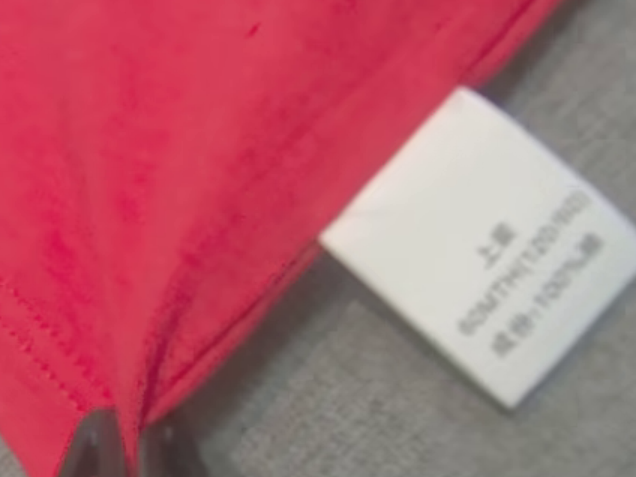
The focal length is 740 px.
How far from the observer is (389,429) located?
10.3 cm

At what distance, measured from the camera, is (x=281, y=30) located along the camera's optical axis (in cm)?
11.2

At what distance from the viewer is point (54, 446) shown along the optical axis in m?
0.102

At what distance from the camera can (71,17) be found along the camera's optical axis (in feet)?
0.418

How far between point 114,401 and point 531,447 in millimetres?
55

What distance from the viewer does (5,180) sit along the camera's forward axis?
0.121 metres

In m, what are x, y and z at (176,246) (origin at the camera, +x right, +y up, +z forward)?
(-0.020, -0.001, 0.102)

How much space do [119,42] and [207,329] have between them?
2.11 inches

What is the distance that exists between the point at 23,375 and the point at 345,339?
0.160ft

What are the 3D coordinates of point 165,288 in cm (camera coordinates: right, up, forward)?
(-2.1, -0.7, 10.0)

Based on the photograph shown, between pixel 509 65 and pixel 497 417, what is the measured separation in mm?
48

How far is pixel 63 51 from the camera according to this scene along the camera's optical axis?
0.126m

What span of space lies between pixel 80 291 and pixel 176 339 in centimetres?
2.1

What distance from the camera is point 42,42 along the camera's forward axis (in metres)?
0.128

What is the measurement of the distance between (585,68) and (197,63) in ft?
0.179

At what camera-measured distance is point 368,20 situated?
111 millimetres

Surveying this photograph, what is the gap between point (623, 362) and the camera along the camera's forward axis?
10.2cm

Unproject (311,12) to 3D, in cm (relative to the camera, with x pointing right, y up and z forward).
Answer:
(-0.2, 3.2, 11.2)
